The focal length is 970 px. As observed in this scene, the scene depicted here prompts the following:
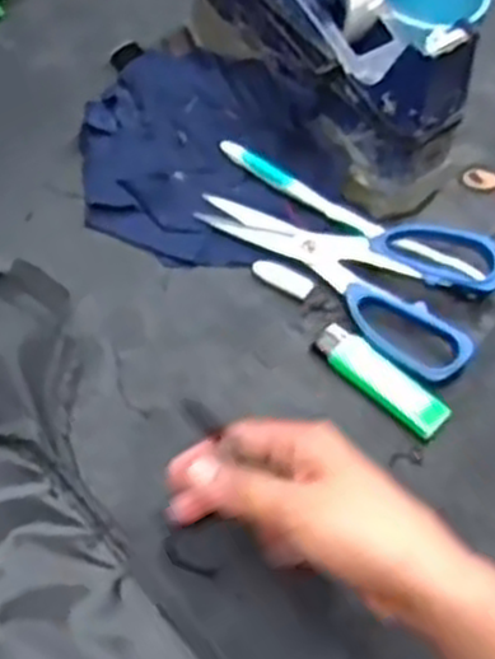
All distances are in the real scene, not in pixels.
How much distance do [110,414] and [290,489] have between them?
0.136 metres

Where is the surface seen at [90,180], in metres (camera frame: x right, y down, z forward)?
(-0.098, -0.094, 0.597)

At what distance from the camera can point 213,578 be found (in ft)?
1.559

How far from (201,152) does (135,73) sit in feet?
0.268

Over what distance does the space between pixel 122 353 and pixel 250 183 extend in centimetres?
14.3

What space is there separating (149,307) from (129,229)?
0.056 metres

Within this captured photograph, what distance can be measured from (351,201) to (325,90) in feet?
0.233

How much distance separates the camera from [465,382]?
0.571m

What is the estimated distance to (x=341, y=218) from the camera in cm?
60.3

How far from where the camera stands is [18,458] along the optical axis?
45.1 centimetres

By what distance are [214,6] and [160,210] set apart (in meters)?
0.147

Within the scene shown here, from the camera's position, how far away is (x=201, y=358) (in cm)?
54.5

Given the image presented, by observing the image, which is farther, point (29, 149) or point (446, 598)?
point (29, 149)

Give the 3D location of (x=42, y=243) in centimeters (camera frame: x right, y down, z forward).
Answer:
(-12.4, -5.2, 57.3)

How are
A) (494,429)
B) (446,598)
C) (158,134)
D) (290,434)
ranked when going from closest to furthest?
1. (446,598)
2. (290,434)
3. (494,429)
4. (158,134)

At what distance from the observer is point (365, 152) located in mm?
597

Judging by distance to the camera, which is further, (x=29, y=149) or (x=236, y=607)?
(x=29, y=149)

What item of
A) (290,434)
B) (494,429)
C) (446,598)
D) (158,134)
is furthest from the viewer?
(158,134)

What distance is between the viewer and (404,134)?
569 mm

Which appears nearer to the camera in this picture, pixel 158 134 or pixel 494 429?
pixel 494 429

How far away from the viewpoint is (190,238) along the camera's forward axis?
586 millimetres

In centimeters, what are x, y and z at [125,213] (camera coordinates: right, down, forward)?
(-7.5, -7.2, 58.7)

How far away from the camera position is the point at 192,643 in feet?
1.388
